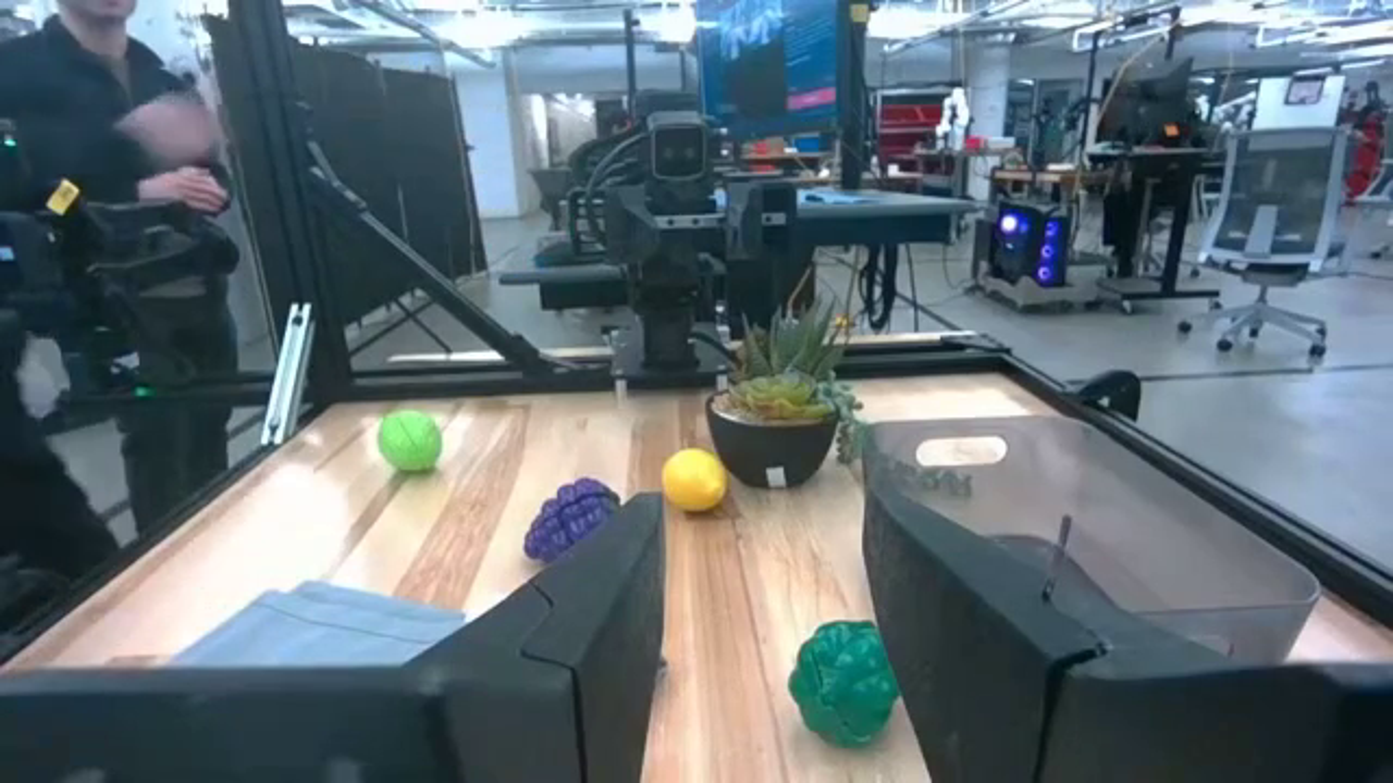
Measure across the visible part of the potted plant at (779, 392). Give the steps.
Physical size ≈ 12.3 cm
Edges: (761, 330), (804, 478)
Size in the image = √((804 − 761)² + (478 − 330)²) = 154 px
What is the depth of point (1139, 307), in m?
4.526
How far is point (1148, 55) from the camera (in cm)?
425.9
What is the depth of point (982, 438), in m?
0.440
